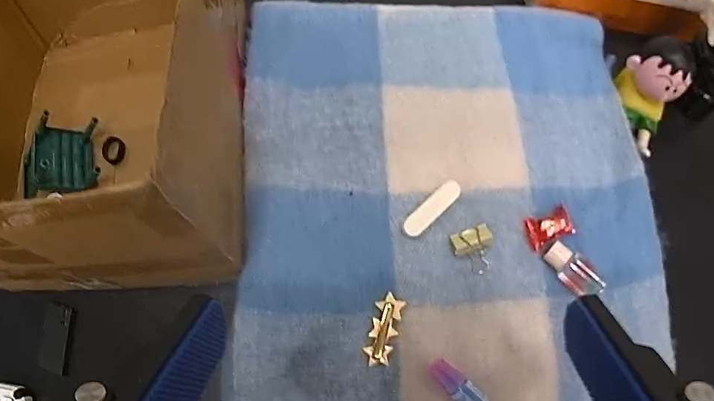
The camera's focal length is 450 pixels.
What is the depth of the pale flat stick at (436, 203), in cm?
39.5
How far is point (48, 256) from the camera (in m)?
0.216
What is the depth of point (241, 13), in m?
0.403
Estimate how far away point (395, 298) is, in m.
0.348
